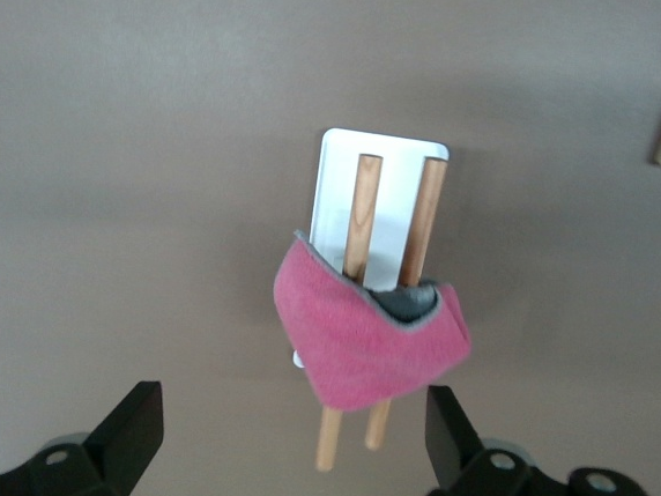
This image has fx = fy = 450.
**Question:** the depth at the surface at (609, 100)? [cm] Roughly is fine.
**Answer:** 36

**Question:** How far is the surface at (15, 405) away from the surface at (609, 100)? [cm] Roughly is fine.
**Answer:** 67

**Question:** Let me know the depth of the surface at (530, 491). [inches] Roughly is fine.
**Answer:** 4

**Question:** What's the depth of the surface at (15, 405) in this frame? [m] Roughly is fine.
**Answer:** 0.50

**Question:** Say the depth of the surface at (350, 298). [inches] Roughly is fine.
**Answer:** 11

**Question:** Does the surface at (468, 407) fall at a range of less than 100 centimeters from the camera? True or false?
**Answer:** true

